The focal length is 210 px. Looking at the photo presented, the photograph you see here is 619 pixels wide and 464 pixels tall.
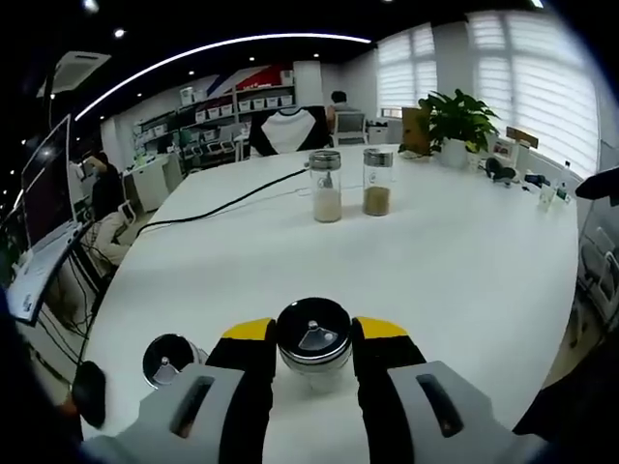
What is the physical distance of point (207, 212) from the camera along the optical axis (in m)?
0.457

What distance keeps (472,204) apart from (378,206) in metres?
0.287

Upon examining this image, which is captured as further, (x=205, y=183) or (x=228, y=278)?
(x=205, y=183)

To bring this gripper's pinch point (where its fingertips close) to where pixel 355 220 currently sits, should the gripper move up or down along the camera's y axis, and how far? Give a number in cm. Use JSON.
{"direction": "up", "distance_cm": 6.7}

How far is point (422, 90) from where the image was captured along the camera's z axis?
2.281 m

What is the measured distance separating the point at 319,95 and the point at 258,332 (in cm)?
535.2

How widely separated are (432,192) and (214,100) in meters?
5.173

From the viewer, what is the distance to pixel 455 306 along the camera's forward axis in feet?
0.615

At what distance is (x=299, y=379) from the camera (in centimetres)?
14.5

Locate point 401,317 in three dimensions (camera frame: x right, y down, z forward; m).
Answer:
(0.092, 0.095, 0.192)

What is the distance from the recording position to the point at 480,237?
29.3cm

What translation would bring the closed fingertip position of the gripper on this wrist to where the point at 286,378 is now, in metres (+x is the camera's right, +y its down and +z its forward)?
(-0.024, 0.082, 0.021)

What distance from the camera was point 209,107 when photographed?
3.714 meters

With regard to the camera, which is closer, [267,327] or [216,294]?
[267,327]

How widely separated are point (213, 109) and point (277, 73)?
1.766m

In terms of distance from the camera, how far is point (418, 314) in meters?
0.190

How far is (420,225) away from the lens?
1.127 ft

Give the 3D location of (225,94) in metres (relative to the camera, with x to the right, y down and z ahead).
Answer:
(-2.136, -3.207, 3.670)

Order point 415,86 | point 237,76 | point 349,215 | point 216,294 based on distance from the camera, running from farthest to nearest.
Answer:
point 237,76
point 415,86
point 349,215
point 216,294

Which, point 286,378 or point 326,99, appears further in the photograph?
point 326,99

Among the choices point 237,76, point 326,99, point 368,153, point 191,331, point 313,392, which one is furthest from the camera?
point 326,99

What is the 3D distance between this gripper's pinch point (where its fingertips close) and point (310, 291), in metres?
0.115

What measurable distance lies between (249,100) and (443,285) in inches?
203.05

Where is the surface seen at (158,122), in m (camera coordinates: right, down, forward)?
(-3.947, -2.690, 3.375)

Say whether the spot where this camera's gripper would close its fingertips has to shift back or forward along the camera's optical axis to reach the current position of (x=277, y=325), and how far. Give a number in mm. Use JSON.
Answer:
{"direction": "back", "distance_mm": 18}

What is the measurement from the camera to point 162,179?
8.282ft

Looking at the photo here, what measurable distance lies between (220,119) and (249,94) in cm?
91.3
